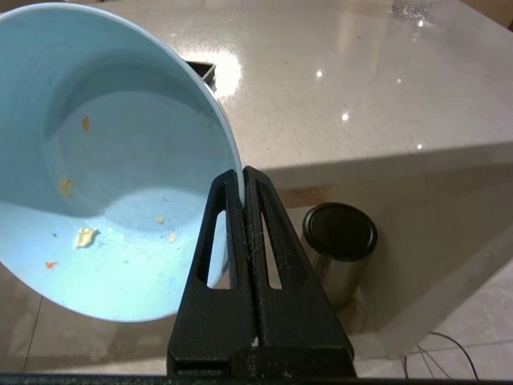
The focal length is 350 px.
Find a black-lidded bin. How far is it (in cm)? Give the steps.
Location: (338, 229)
Edge pixels: (323, 204), (360, 281)
Apparent size = √((360 − 323)² + (281 − 204)²) = 85 px
Real size ≈ 24.5 cm
Depth = focal length × real size / apparent size = 350 × 24.5 / 85 = 100.9 cm
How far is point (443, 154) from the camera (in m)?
0.397
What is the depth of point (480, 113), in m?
0.433
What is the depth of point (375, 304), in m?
1.052
